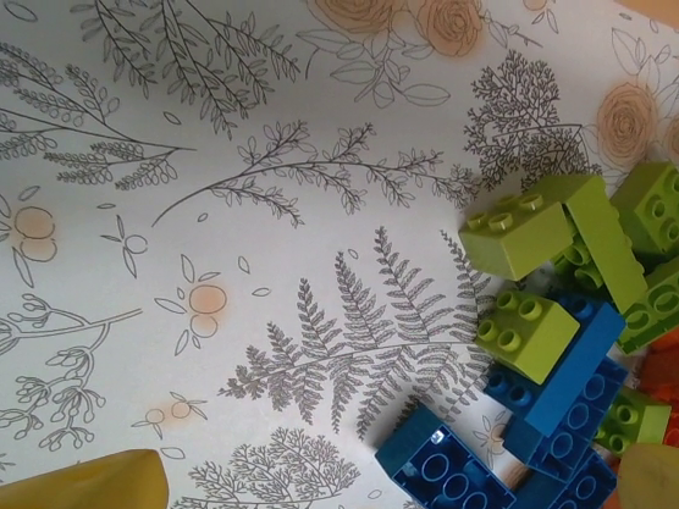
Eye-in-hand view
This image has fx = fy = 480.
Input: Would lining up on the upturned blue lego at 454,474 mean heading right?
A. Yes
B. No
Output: A
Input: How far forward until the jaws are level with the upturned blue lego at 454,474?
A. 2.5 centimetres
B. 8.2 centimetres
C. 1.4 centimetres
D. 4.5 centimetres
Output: B
